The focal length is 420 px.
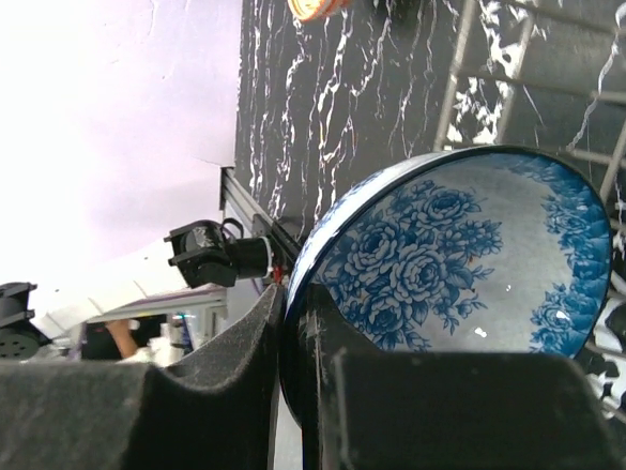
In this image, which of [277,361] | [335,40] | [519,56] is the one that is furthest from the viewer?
[335,40]

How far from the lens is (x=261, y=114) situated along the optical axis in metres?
0.677

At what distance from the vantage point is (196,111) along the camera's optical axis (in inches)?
32.41

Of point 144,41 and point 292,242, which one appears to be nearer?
point 292,242

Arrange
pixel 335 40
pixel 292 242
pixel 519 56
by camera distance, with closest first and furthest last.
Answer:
pixel 519 56
pixel 335 40
pixel 292 242

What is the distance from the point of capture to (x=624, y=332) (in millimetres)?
204

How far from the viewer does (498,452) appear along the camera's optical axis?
0.029 metres

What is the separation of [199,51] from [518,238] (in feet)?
2.493

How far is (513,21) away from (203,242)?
44.9 cm

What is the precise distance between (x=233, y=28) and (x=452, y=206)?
0.751m

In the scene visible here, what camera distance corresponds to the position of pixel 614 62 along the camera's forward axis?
0.203 m

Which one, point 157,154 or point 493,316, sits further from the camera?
point 157,154

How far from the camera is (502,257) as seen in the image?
0.546 feet

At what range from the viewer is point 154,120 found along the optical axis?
801mm

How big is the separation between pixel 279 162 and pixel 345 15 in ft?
0.770

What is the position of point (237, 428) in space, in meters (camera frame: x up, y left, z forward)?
(-0.027, 0.011, 0.058)

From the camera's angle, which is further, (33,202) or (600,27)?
(33,202)

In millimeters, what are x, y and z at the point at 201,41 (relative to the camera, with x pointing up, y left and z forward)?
(353, 203, 772)

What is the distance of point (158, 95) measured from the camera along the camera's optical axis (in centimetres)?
78.5

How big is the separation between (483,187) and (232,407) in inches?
5.03

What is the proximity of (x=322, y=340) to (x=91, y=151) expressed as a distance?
826 mm

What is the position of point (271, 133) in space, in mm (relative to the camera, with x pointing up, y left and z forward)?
(154, 63, 641)

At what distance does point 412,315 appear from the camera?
17.5 centimetres
